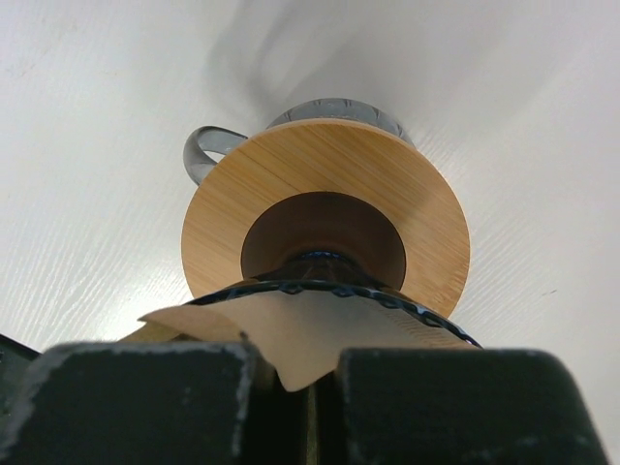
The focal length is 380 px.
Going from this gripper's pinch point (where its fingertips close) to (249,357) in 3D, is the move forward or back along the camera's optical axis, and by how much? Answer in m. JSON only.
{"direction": "back", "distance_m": 0.114}

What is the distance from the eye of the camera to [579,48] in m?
0.212

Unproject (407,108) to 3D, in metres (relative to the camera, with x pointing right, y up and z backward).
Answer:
(0.057, 0.077, -0.232)

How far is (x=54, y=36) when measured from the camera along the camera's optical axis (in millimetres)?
223

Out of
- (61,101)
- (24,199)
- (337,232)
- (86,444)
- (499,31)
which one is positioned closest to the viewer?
(86,444)

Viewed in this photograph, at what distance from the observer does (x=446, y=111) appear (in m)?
0.231

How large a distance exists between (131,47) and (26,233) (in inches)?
6.61

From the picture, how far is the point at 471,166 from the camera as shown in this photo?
0.806ft

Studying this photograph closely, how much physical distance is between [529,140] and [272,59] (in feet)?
0.546

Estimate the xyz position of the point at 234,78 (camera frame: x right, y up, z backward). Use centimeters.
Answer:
(-4.8, 9.5, -23.0)

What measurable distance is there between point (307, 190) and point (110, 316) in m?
0.255

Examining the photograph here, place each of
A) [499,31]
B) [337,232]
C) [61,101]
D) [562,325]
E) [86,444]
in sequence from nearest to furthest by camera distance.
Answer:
[86,444] → [337,232] → [499,31] → [61,101] → [562,325]

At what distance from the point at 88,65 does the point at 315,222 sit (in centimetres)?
19.0

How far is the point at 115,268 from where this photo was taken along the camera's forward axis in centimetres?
29.6

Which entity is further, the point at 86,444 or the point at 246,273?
the point at 246,273

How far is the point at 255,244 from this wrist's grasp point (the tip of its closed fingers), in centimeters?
2.7

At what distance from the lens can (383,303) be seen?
98 mm

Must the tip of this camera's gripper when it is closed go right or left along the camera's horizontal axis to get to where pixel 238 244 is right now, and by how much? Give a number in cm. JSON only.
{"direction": "left", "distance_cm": 3.0}

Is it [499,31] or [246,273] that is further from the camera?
[499,31]

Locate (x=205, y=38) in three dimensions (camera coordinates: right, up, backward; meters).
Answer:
(-0.064, 0.115, -0.220)

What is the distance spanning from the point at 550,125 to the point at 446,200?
13.7cm

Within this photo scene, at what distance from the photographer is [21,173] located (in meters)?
0.264

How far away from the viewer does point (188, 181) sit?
0.261 meters

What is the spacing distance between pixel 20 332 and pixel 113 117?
0.224m

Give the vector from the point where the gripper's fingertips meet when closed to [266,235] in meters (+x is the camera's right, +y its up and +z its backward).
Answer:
(-0.018, 0.016, -0.002)

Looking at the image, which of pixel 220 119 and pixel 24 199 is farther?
pixel 24 199

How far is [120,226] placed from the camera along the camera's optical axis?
279mm
